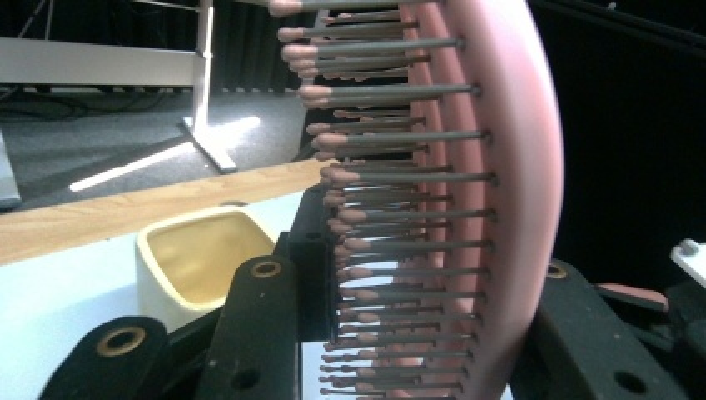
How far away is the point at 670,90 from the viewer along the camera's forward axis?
784 mm

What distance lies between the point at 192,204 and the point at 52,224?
0.14m

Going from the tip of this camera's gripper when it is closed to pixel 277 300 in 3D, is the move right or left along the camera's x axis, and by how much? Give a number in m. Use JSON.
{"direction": "left", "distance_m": 0.024}

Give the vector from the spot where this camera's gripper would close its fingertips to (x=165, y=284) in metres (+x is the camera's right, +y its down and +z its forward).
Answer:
(-0.116, 0.041, 0.092)

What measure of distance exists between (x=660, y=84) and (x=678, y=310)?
84.9 cm

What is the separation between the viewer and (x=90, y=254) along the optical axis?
33.4cm

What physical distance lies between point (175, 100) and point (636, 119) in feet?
6.77

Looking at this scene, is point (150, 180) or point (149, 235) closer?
point (149, 235)

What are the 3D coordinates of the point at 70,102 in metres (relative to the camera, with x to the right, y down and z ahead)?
(-1.325, -0.460, 1.687)

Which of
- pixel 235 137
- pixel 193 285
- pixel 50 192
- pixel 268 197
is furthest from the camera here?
pixel 235 137

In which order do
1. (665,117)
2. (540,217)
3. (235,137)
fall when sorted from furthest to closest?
1. (235,137)
2. (665,117)
3. (540,217)

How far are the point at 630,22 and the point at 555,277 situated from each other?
1030 mm

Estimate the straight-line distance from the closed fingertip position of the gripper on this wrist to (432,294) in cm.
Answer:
4.6

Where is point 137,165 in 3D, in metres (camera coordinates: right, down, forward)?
(-0.867, -0.138, 1.453)

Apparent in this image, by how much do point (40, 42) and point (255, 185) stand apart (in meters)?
1.26

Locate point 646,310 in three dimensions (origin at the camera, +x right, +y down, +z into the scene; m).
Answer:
(0.175, 0.066, 0.211)

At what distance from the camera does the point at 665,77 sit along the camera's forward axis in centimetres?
78.6

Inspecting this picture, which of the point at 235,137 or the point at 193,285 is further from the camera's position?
the point at 235,137

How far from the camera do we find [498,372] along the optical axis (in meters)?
0.07

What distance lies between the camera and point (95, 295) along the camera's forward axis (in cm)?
30.3

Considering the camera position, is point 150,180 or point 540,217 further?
point 150,180

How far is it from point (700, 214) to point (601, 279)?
0.25 m

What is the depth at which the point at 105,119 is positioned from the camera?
166.0 cm

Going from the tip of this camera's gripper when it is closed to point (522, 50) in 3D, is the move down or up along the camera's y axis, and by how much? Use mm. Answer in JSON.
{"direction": "up", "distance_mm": 28}

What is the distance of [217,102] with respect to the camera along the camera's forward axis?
2.12 meters

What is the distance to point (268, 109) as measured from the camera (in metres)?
2.26

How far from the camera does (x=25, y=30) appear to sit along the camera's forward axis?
4.401 ft
